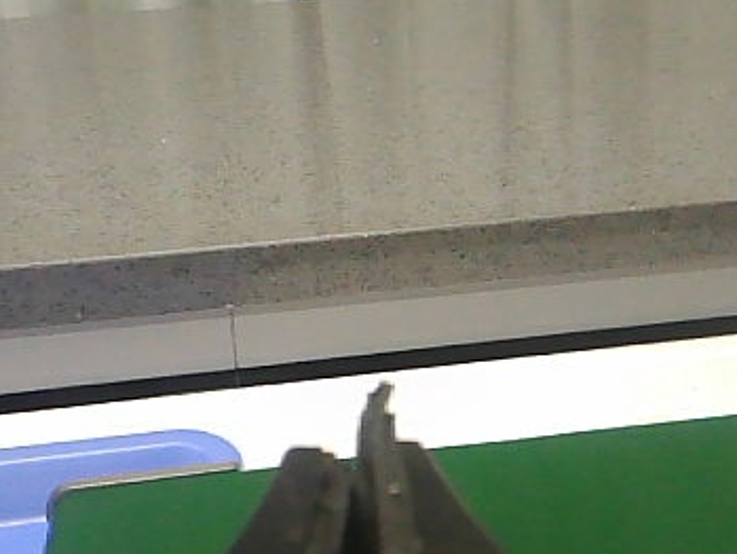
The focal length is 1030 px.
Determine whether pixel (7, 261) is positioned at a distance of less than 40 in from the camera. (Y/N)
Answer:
Y
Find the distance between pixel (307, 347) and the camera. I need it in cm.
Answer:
around 62.2 cm
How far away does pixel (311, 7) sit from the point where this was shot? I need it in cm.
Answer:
around 113.9 cm
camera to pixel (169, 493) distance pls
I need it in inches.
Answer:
around 16.8 in
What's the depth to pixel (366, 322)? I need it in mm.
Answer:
around 618 mm
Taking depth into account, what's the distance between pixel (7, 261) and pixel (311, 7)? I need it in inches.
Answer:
around 25.5 in
